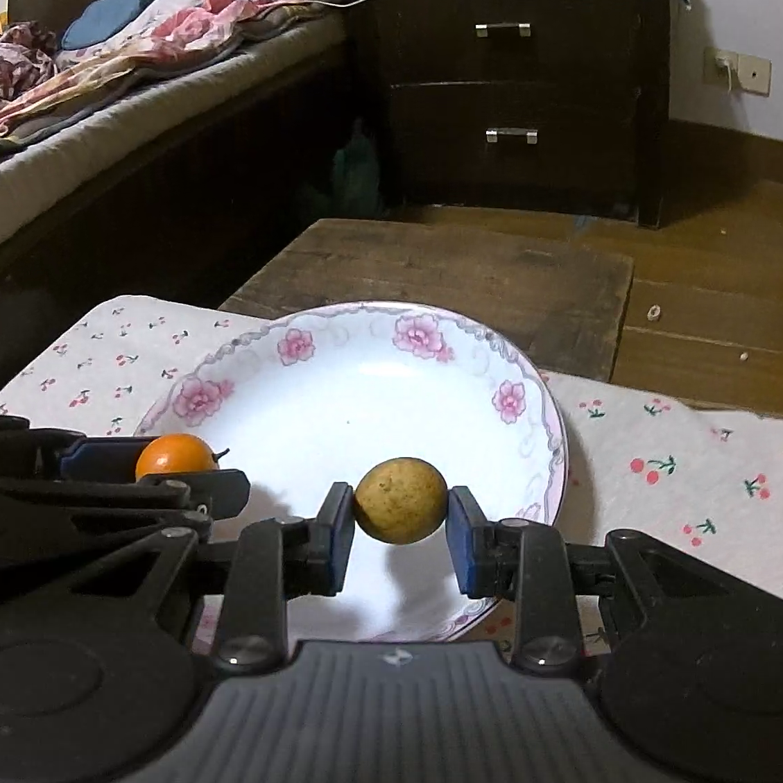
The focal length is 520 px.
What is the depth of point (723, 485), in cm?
18.1
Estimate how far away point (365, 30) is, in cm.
77.6
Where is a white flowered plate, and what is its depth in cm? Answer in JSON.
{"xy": [324, 394], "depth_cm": 25.6}
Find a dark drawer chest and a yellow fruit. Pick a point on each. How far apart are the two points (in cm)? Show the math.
Dark drawer chest: at (517, 81), depth: about 76.1 cm
Yellow fruit: at (401, 494), depth: about 13.6 cm
Offset in the image plane: about 57.2 cm
Depth offset = 76.1 - 13.6 = 62.5 cm
Straight-line distance = sqrt(offset in the image plane^2 + depth offset^2) = sqrt(57.2^2 + 62.5^2) = 84.7 cm
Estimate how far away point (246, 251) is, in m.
0.677
